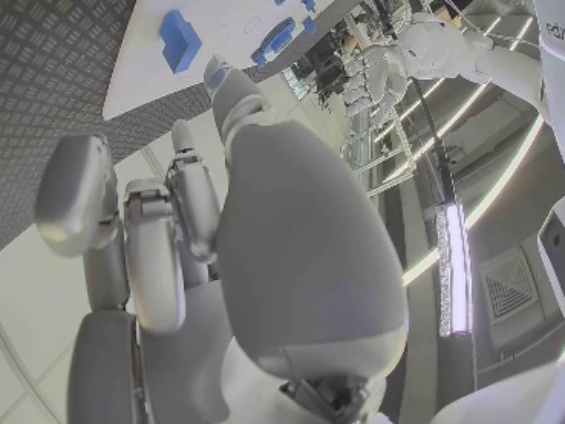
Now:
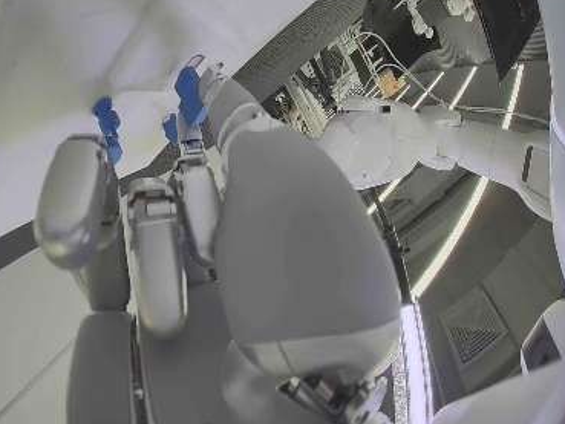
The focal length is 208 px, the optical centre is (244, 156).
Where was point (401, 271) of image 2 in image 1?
[448, 178]
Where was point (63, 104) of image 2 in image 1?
out of view
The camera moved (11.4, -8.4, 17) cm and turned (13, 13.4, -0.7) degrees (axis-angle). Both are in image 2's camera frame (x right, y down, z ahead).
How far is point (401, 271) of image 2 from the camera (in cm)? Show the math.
Match in image 1: (448, 178)
Lens distortion: too large to triangulate
Depth by eye ≈ 53.4 cm
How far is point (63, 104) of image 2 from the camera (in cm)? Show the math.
Match in image 1: out of view, so can't triangulate
Depth by eye ≈ 8.8 cm
